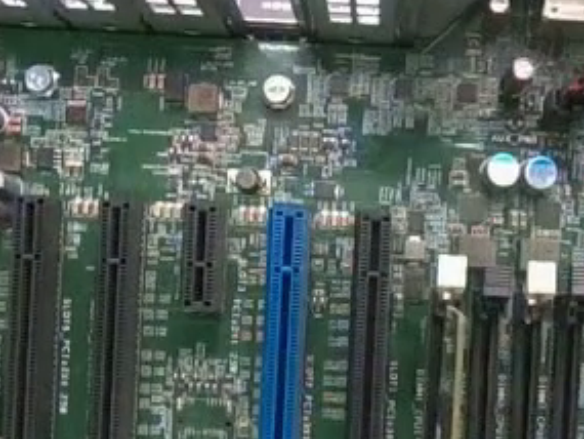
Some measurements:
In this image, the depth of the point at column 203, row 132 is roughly 20.7 cm.
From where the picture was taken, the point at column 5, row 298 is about 20.8 cm away.
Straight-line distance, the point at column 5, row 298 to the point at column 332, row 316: 8.1 cm.
